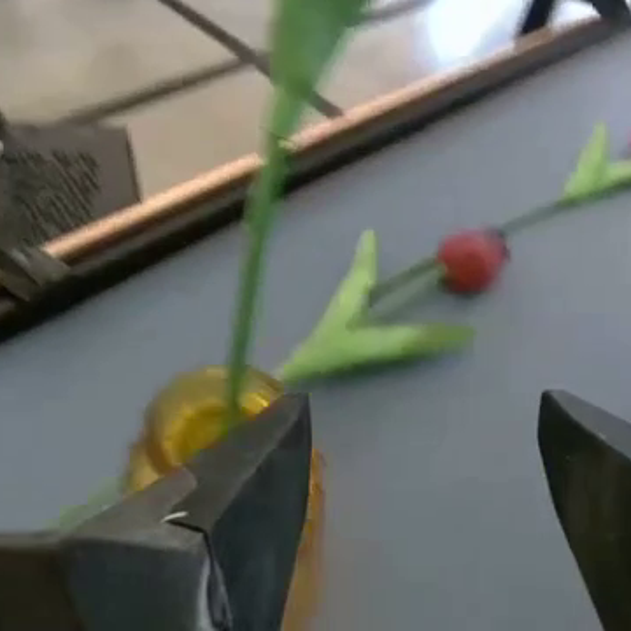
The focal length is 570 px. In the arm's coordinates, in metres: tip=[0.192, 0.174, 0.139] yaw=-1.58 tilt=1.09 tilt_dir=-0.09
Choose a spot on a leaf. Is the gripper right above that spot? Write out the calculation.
Leaf: at (361, 347)
Spot straight below the gripper: (342, 621)
Error right in the picture ≈ 0.002 m
Error up in the picture ≈ 0.115 m
Picture right, in the arm's axes = (cos(yaw), sin(yaw)) = (cos(-1.58), sin(-1.58)) = (-0.009, -1.000)
Picture up, in the arm's axes = (-sin(yaw), cos(yaw)) = (1.000, -0.009)
Move = error right × picture right + error up × picture up = 0.002 × (-0.009, -1.000) + 0.115 × (1.000, -0.009) = (0.115, -0.003) m
Target = tip + move = (0.192, 0.174) + (0.115, -0.003) = (0.307, 0.171) m
Length of the move = √(0.115² + (-0.003)²) = 0.115 m
Lined up (within 0.02 m)? 0.115 ≥ 0.02, so no
